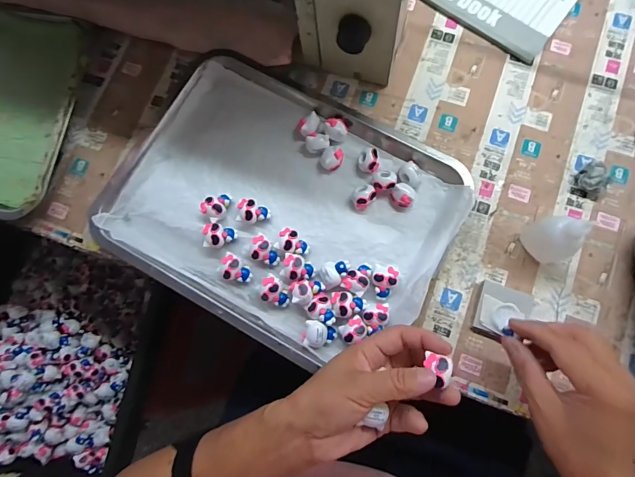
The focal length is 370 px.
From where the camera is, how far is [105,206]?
0.405m

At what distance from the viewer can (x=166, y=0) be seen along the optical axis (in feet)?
1.515

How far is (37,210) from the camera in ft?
1.420

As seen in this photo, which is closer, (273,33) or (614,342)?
(614,342)

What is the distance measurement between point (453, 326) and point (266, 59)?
1.182 feet

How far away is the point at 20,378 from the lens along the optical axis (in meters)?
0.540

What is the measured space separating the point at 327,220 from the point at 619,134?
0.339 metres

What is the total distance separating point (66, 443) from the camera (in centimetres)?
56.3

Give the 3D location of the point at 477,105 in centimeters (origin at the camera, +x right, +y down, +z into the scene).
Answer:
(18.3, -15.2, 41.3)

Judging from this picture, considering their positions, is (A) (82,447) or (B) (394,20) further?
(A) (82,447)

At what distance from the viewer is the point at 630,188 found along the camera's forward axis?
1.257 feet

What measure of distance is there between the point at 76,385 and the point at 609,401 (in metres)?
0.637

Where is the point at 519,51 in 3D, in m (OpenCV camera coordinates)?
(0.236, -0.218, 0.420)

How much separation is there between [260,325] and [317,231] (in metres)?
0.113

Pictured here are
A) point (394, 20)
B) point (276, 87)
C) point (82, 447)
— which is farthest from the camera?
point (82, 447)

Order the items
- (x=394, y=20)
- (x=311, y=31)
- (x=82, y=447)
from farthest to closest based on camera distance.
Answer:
(x=82, y=447) → (x=311, y=31) → (x=394, y=20)

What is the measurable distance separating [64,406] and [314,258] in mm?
463

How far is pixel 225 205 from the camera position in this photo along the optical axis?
0.397m

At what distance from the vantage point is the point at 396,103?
421 mm

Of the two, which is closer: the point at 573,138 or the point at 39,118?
the point at 573,138

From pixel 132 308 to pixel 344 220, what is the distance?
1.330ft

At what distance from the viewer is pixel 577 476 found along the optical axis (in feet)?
0.807

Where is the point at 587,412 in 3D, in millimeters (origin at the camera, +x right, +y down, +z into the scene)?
(185, 119, 241)
